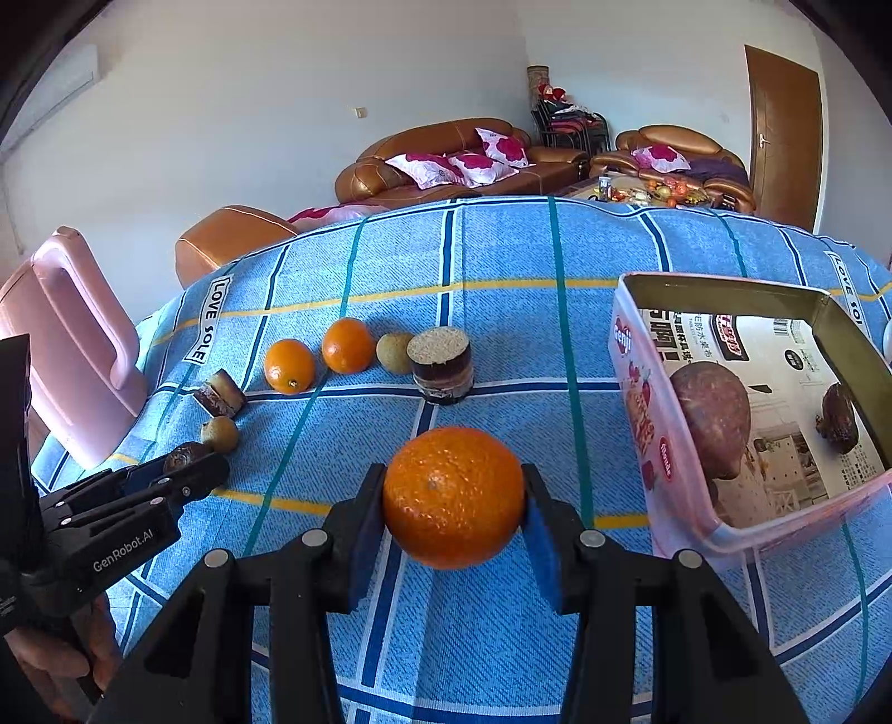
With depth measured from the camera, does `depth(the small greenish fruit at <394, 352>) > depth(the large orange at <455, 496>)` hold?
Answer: yes
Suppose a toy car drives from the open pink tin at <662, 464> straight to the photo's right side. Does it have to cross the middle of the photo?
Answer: no
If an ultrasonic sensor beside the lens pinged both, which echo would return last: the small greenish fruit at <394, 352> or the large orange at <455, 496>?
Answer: the small greenish fruit
